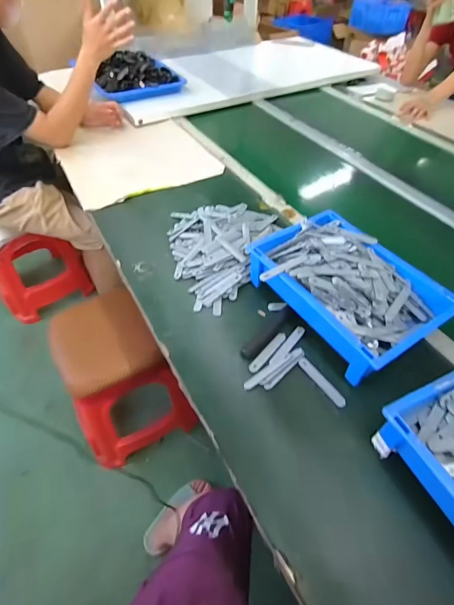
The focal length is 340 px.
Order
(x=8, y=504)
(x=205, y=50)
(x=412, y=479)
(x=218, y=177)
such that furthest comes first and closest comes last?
(x=205, y=50)
(x=8, y=504)
(x=218, y=177)
(x=412, y=479)

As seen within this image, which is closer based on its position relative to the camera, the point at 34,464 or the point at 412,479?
the point at 412,479

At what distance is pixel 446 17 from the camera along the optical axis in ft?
4.210

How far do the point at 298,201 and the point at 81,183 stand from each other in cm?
140.2

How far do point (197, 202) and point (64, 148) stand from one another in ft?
1.731

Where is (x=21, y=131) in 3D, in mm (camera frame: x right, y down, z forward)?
(-589, -490, 971)

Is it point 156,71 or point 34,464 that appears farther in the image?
point 156,71

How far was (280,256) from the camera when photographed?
63.5 cm

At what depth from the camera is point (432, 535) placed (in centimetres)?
39.8

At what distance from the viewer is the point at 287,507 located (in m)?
0.417

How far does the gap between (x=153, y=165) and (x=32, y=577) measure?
1.201 metres

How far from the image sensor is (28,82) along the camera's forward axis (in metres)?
1.185

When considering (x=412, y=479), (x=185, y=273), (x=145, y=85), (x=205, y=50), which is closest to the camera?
(x=412, y=479)

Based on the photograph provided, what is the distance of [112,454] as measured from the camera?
3.543 ft

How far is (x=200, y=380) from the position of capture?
530 mm

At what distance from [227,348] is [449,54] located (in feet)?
5.665

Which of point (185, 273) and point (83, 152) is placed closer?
point (185, 273)

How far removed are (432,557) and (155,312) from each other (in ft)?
1.689

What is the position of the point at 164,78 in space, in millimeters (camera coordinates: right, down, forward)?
(-237, -850, 1283)

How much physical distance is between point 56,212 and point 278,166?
129.7cm

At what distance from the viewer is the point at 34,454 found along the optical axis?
1.119 metres

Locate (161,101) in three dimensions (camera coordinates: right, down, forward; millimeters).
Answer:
(-248, -760, 1277)

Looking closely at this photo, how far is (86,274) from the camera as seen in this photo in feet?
5.154
